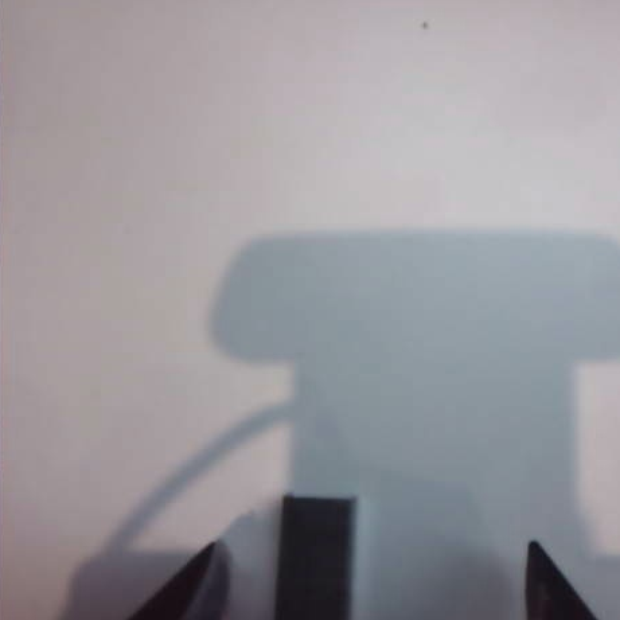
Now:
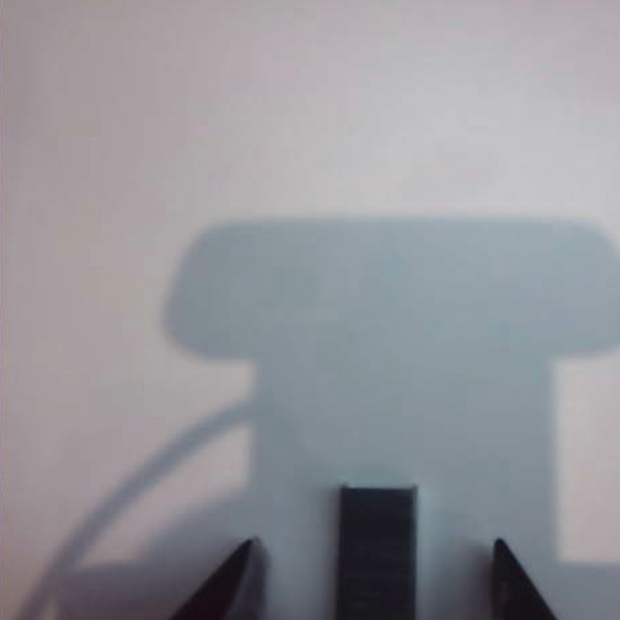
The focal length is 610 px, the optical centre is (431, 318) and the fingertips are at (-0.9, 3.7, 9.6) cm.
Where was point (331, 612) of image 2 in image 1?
[273, 614]
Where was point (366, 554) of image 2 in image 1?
[306, 559]
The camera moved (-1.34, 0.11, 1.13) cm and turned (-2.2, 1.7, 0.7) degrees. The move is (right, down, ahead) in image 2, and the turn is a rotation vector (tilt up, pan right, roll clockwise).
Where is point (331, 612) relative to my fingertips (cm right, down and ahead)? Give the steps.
Match in image 1: (273, 614)
Lens distortion: small
Corrected for the turn = (273, 614) rotated by (2.2, -1.7, -0.7) degrees = (260, 590)
Shift in x = 260 - 331 = -71 px
Pixels from centre = 260 - 431 = -171 px
Depth = (focal length · move right - pixels from centre · move ahead) / shift = (610 · (-1.34) - (-171) · 1.13) / (-71) = (-817.4 - (-193.23)) / (-71) = -624.17 / (-71) = 8.8 cm
Right of the camera = (x - centre x) · depth / focal length = (331 - 431) · 8.8 / 610 = -1.4 cm
Down from the camera = (y - centre y) · depth / focal length = (612 - 318) · 8.8 / 610 = 4.2 cm
From the fingertips = (right, down, depth) - fingertips = (-1.4, 4.2, 8.8) - (-0.9, 3.7, 9.6) = (-0.5, 0.5, -0.8) cm
Would closing now pinch that exact spot? yes
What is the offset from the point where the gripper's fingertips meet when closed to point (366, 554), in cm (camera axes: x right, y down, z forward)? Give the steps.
Match in image 1: (306, 559)
Lens distortion: small
Corrected for the turn = (306, 559) rotated by (2.2, -1.7, -0.7) degrees = (292, 535)
Shift in x = 292 - 366 = -74 px
Pixels from centre = 292 - 431 = -139 px
Depth = (focal length · move right - pixels from centre · move ahead) / shift = (610 · (-1.34) - (-139) · 1.13) / (-74) = (-817.4 - (-157.07)) / (-74) = -660.33 / (-74) = 8.9 cm
Right of the camera = (x - centre x) · depth / focal length = (366 - 431) · 8.9 / 610 = -0.9 cm
Down from the camera = (y - centre y) · depth / focal length = (554 - 318) · 8.9 / 610 = 3.4 cm
From the fingertips = (right, down, depth) - fingertips = (-0.9, 3.4, 8.9) - (-0.9, 3.7, 9.6) = (0.0, -0.3, -0.7) cm
Would closing now pinch that exact spot? yes
